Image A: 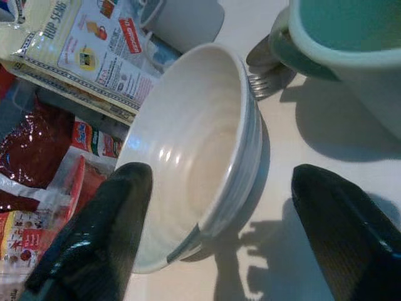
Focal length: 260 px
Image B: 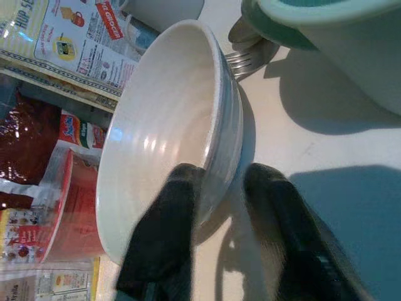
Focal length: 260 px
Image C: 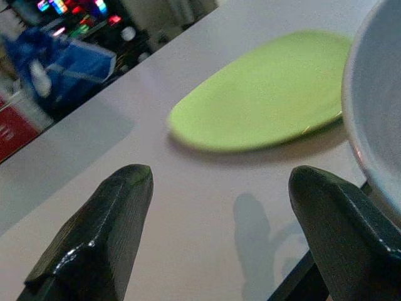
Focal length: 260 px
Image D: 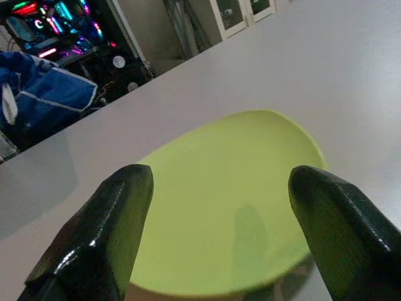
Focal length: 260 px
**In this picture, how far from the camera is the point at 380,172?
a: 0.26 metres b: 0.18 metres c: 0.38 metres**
b

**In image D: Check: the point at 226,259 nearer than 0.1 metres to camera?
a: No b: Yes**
a

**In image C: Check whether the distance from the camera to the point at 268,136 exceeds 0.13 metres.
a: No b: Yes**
b

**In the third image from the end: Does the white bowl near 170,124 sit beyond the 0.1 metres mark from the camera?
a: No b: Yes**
b

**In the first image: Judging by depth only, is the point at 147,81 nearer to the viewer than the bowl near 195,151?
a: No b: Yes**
a

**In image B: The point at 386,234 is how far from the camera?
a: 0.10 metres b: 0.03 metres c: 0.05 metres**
a

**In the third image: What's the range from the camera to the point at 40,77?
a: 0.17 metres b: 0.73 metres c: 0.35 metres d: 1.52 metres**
b

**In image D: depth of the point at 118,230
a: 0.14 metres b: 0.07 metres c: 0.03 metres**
b

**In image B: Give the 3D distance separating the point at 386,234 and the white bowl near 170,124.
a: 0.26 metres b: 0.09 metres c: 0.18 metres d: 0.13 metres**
c

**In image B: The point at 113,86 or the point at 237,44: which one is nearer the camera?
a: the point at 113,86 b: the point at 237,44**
b

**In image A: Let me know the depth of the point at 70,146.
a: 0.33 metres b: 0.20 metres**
a

